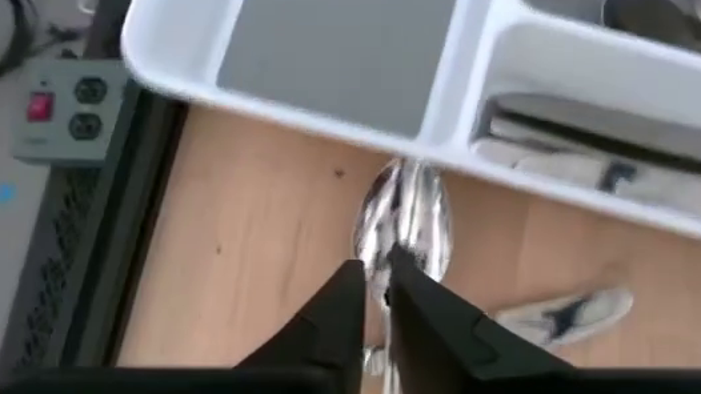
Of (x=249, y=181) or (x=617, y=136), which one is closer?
(x=617, y=136)

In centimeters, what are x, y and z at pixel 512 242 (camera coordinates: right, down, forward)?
(6.9, 2.0, 18.6)

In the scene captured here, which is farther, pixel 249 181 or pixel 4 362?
pixel 4 362

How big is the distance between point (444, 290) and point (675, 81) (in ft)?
0.430

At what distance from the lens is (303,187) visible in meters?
0.190

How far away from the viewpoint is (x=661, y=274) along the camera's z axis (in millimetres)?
184

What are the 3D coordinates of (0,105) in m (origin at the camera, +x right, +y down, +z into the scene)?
(-0.937, -0.244, 1.128)

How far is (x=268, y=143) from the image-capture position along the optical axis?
19.3 cm

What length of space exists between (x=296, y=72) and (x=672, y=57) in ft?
0.444

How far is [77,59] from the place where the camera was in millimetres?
461

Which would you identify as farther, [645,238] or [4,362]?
[4,362]

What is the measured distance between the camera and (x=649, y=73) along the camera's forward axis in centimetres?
15.1

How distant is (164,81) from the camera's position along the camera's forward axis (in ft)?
0.480

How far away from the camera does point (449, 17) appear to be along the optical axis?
0.613 feet

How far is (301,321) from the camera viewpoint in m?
0.070

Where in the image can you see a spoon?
(408, 217)

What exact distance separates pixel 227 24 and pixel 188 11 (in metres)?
0.019
